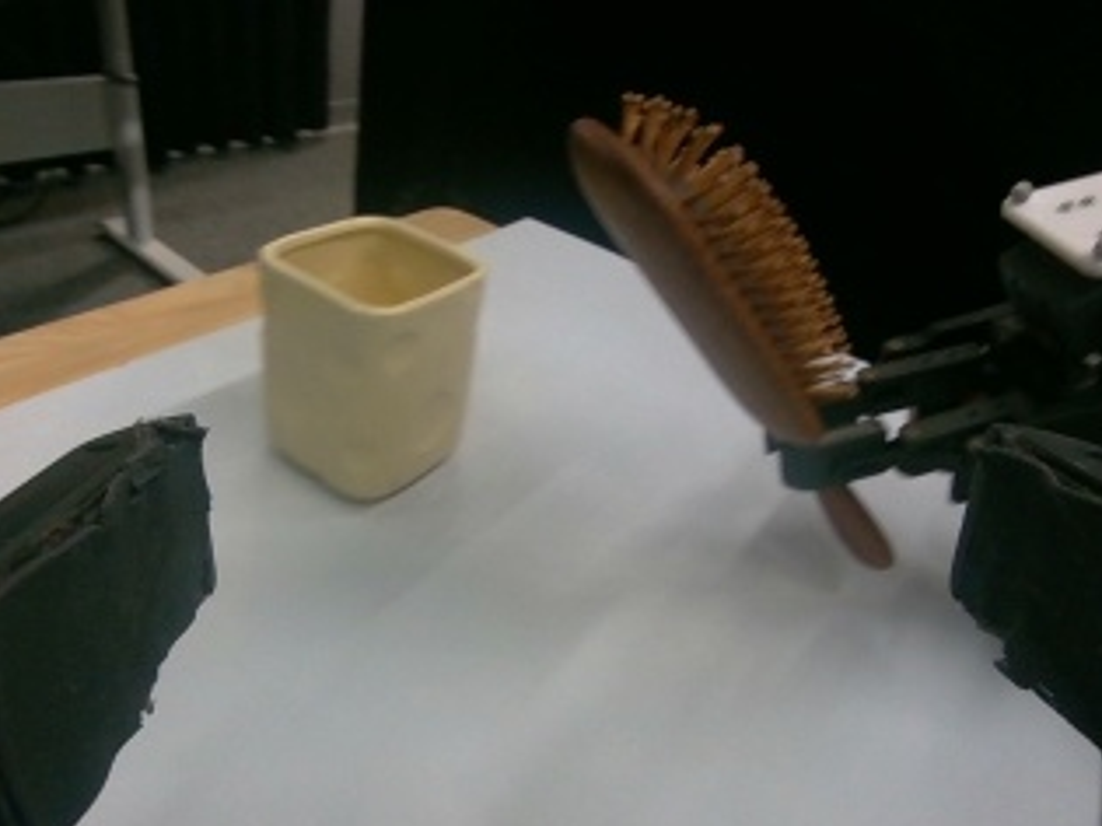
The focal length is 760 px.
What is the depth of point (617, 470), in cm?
42.6
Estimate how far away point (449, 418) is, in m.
0.381
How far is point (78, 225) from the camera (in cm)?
185.6
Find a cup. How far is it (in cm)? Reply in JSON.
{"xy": [400, 404], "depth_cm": 33.9}
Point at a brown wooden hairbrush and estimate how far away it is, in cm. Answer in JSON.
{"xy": [760, 337], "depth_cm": 24.9}
